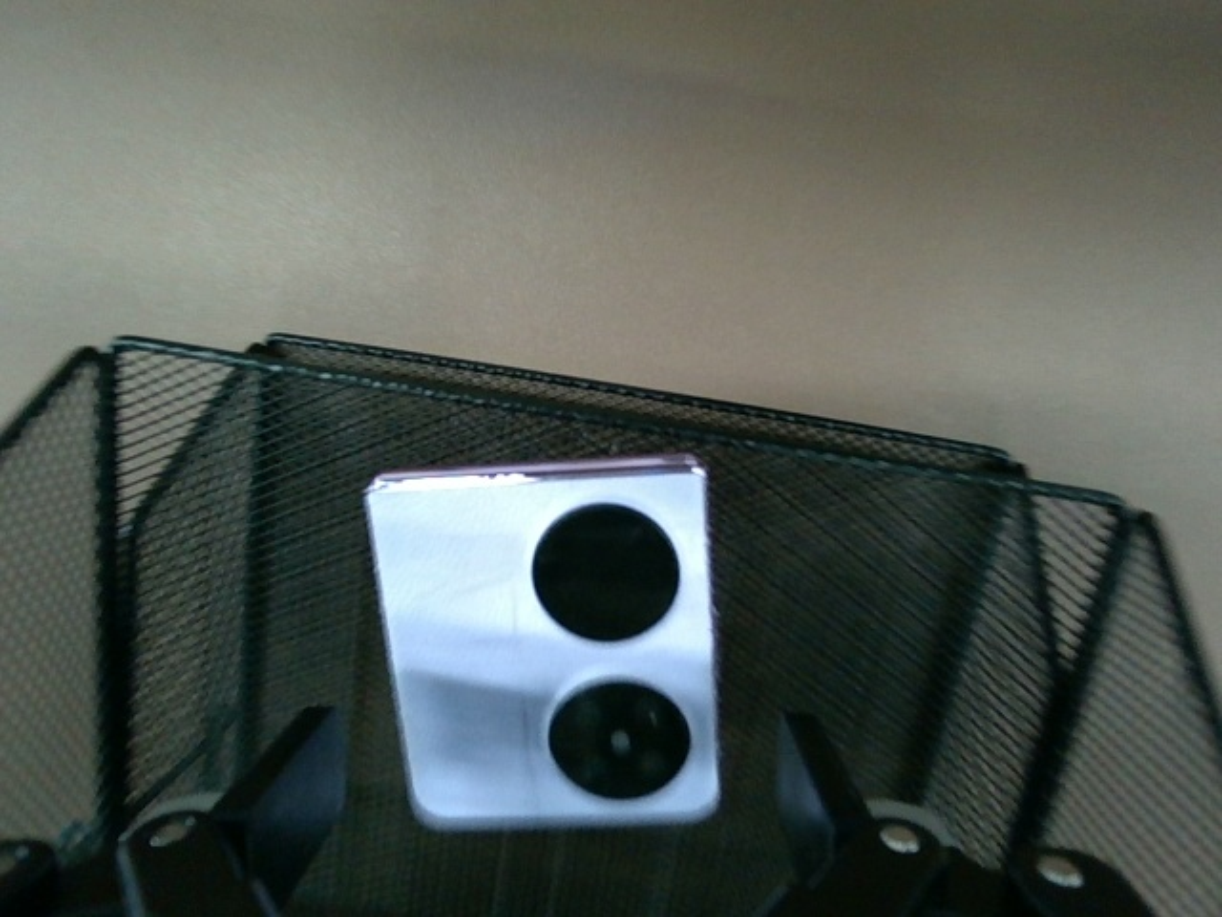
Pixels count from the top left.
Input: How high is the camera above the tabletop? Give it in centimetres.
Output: 23.4 cm
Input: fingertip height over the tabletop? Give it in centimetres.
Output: 8.3 cm
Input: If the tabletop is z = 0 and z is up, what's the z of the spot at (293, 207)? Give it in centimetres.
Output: 0.0 cm
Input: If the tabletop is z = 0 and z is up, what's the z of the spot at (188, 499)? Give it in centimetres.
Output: 3.2 cm
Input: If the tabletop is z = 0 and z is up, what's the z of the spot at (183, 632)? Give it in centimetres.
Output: 3.2 cm
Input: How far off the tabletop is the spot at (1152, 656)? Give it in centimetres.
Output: 7.8 cm
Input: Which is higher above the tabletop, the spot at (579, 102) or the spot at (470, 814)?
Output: The spot at (470, 814)
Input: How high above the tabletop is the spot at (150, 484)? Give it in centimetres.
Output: 5.1 cm
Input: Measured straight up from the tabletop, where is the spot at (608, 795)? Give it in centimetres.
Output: 8.5 cm
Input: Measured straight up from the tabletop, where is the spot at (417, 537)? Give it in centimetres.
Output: 8.6 cm
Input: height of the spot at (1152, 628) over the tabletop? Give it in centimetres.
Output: 7.6 cm
